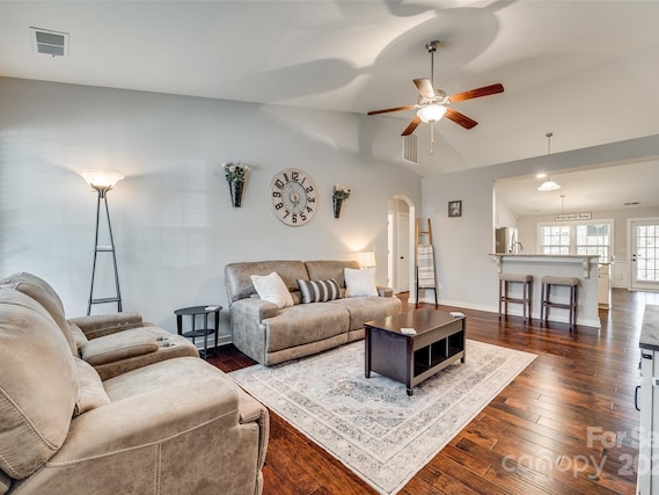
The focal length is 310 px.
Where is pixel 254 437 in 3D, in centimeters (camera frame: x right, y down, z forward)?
(-32, 82, 133)

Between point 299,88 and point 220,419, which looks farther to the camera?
point 299,88

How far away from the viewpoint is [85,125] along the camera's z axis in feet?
10.0

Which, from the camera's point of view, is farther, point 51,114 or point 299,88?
point 299,88

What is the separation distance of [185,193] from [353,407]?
114 inches

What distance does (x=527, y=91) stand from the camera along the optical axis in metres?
4.44

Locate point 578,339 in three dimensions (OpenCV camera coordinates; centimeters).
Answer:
(310, 114, 375)

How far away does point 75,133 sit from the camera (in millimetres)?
3022

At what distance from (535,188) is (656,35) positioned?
4.90 meters

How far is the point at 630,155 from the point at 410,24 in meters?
3.51

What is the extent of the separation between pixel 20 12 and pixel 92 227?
5.66 feet

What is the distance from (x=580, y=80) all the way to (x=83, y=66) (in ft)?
18.6

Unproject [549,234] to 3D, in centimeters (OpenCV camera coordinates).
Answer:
(682, -39, 935)

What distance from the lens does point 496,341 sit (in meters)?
3.72

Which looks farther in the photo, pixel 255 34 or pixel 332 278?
pixel 332 278

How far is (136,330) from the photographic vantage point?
2.19 meters

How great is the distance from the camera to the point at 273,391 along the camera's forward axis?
2.56m

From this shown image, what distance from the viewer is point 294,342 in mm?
3102

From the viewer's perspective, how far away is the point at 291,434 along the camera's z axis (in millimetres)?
2004

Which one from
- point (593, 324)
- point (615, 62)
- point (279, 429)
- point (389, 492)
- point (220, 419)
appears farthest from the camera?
point (593, 324)

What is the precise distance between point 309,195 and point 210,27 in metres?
2.47

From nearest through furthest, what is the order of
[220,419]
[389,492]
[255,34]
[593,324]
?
[220,419]
[389,492]
[255,34]
[593,324]

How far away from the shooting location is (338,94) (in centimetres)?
401
